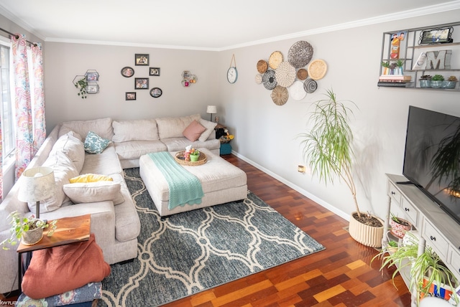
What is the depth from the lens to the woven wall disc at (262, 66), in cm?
526.6
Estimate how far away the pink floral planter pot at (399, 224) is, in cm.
305.1
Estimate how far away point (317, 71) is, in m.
4.078
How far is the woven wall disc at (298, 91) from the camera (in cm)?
448.8
